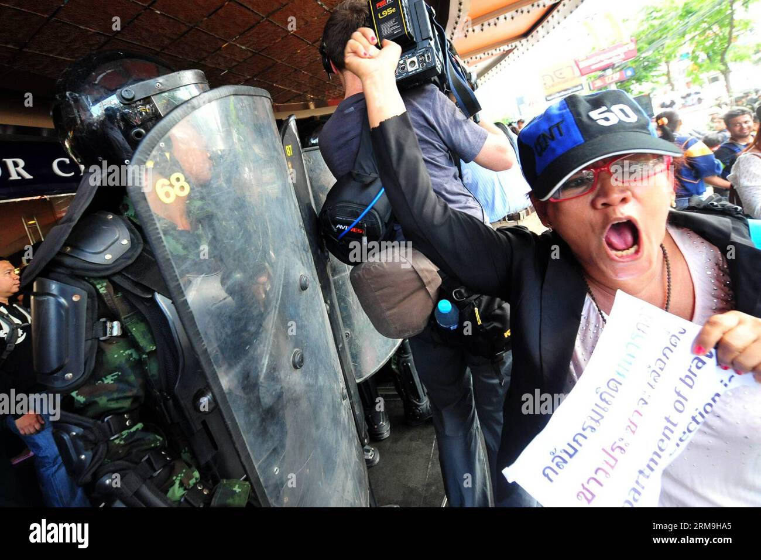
Looking at this photo, what's the depth of the blue baseball cap? [meters]
Answer: 0.651
Let me know the depth of the transparent riot shield at x=250, y=293. [meters]
Answer: 0.819
Is it the case that the point at x=650, y=213 is closer to the camera than the black riot helmet? Yes or no?
Answer: Yes
